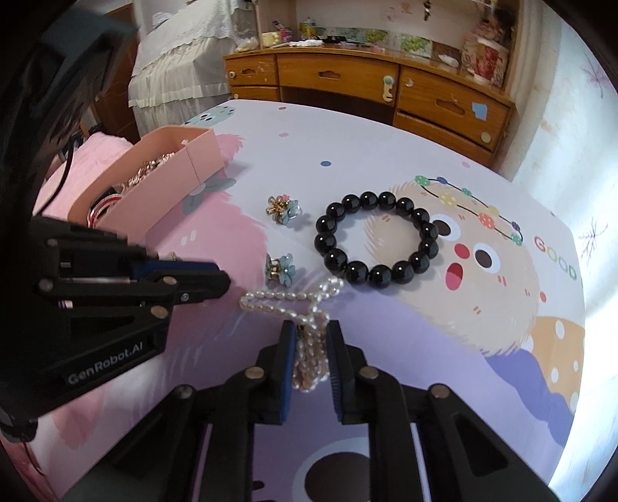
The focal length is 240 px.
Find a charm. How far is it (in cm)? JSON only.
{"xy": [280, 269], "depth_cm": 14.6}
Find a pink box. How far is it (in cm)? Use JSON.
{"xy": [196, 159], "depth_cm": 19.9}
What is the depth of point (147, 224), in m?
0.184
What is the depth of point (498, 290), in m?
0.140
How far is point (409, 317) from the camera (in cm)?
13.6
